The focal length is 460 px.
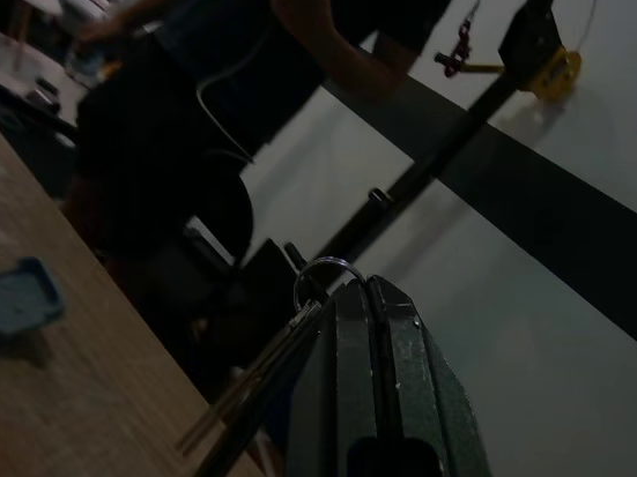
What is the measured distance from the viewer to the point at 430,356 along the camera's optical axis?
0.265ft

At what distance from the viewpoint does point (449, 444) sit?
67mm

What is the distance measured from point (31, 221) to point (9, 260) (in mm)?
52

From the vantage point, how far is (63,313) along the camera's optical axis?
0.935 ft

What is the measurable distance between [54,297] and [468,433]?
0.28m

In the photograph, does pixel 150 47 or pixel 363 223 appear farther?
pixel 363 223

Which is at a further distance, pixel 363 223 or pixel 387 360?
pixel 363 223

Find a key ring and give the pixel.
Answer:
(328, 261)

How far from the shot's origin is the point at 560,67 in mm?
1241

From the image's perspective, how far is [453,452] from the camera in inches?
2.59

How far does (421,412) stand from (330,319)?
25mm

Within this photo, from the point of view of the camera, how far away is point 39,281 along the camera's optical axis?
0.29m

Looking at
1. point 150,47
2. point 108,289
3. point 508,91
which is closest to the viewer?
point 108,289

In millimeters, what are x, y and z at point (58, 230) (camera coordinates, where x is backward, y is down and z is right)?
(-344, -6, -191)

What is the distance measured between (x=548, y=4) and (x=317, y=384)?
4.065 feet

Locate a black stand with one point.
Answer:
(424, 168)

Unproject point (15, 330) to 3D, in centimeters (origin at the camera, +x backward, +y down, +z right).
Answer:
(-25.0, 5.0, -16.2)

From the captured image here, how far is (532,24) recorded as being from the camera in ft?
3.48

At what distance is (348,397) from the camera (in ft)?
0.23
